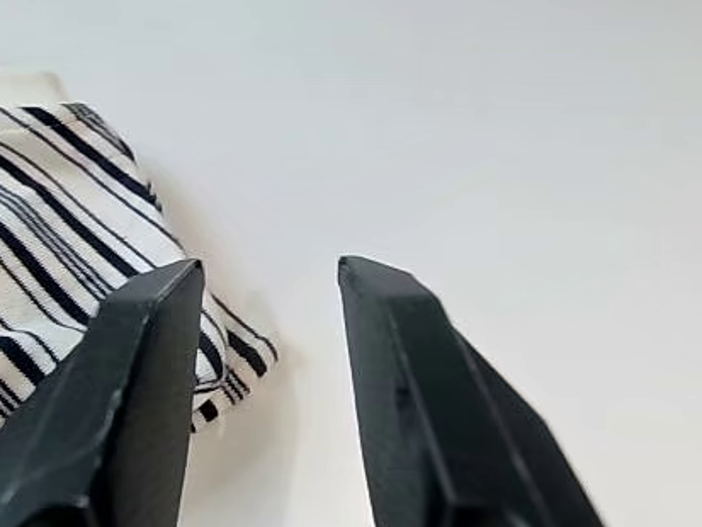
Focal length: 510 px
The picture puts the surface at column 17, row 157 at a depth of 6.4 in.
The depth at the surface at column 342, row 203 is 7.3 in.
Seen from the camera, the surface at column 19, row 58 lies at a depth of 7.3 in.
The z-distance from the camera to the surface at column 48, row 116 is 6.8 in.
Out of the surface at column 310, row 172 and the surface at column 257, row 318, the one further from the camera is the surface at column 310, row 172.
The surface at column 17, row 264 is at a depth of 5.8 in.
